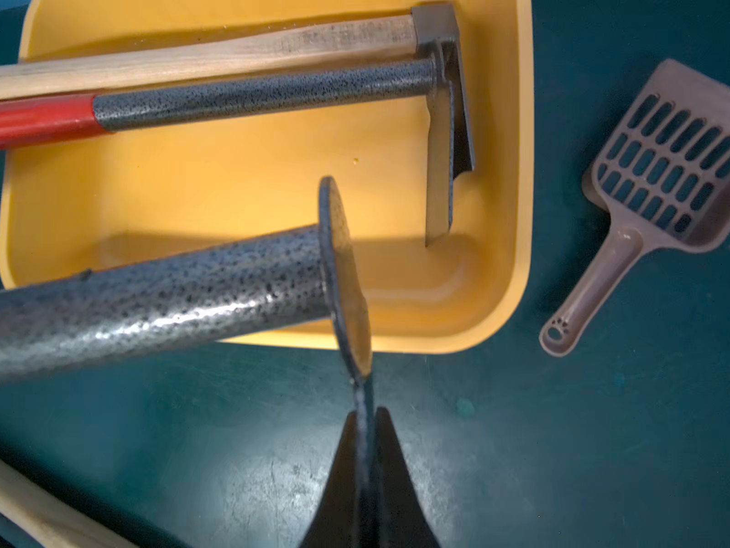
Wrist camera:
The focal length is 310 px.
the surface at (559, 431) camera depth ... 22.7 cm
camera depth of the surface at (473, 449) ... 23.4 cm
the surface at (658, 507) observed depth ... 21.8 cm
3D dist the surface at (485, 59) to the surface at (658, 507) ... 31.1 cm
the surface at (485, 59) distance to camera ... 21.3 cm
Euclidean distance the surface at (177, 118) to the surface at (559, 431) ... 33.5 cm
